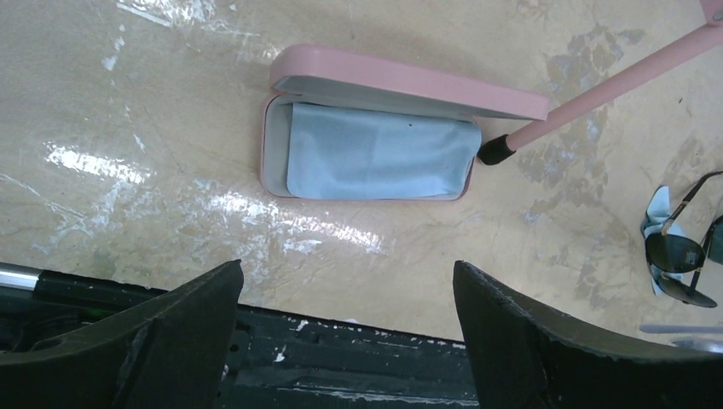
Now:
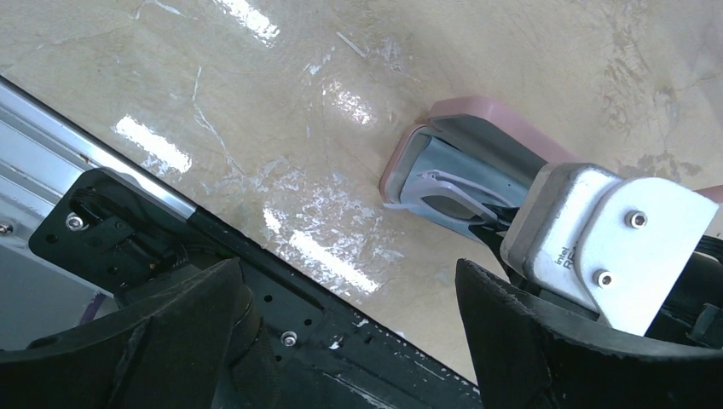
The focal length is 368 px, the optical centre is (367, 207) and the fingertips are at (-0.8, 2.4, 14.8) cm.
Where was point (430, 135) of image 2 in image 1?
[290, 103]
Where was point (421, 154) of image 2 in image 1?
[293, 126]
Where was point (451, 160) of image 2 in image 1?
[329, 122]
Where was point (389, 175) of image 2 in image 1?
[261, 162]
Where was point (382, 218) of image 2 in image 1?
[277, 210]
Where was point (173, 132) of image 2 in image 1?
out of view
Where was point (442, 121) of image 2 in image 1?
[288, 85]
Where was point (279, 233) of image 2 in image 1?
[161, 267]
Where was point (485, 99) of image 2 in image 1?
[306, 47]
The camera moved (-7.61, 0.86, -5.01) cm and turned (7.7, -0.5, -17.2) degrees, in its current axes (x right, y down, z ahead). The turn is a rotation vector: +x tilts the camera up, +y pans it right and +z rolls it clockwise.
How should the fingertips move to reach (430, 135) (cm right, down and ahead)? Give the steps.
Same point in image 1: (290, 103)
Lens distortion: small
Without the rotation = (290, 103) rotated by (-7.7, 0.5, 17.2) degrees = (322, 137)
Shift in x = 322 - 430 = -108 px
Pixels from centre = 322 - 367 = -45 px
Depth = (focal length * move right - pixels from centre * move ahead) / shift = (368 * (-7.61) - (-45) * (-5.01)) / (-108) = (-2800.48 - 225.45) / (-108) = -3025.93 / (-108) = 28.0 cm
Right of the camera = (x - centre x) * depth / focal length = (430 - 367) * 28.0 / 368 = 4.8 cm
Down from the camera = (y - centre y) * depth / focal length = (135 - 207) * 28.0 / 368 = -5.5 cm
From the fingertips = (right, down, depth) - fingertips = (4.8, -5.5, 28.0) - (-0.8, 2.4, 14.8) = (5.6, -7.9, 13.2) cm
Between the fingers? no
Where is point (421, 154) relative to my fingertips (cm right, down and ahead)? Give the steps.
Same point in image 1: (293, 126)
Lens distortion: small
Without the rotation = (293, 126) rotated by (-7.7, 0.5, 17.2) degrees = (317, 159)
Shift in x = 317 - 421 = -104 px
Pixels from centre = 317 - 367 = -50 px
Depth = (focal length * move right - pixels from centre * move ahead) / shift = (368 * (-7.61) - (-50) * (-5.01)) / (-104) = (-2800.48 - 250.5) / (-104) = -3050.98 / (-104) = 29.3 cm
Right of the camera = (x - centre x) * depth / focal length = (421 - 367) * 29.3 / 368 = 4.3 cm
Down from the camera = (y - centre y) * depth / focal length = (154 - 207) * 29.3 / 368 = -4.2 cm
From the fingertips = (right, down, depth) - fingertips = (4.3, -4.2, 29.3) - (-0.8, 2.4, 14.8) = (5.1, -6.6, 14.5) cm
Between the fingers? no
